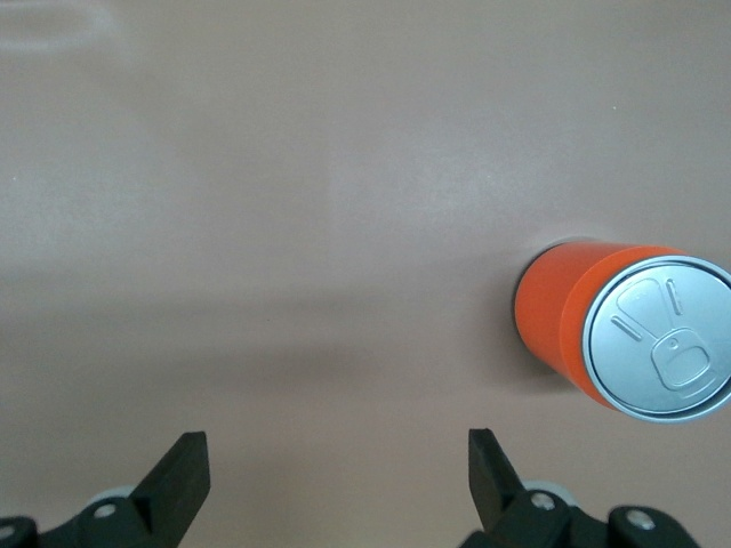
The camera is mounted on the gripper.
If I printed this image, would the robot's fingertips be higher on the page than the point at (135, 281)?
No.
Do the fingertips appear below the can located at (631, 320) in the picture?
Yes.
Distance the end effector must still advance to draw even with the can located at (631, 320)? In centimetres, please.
25.0 cm forward.
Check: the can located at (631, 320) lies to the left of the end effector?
no
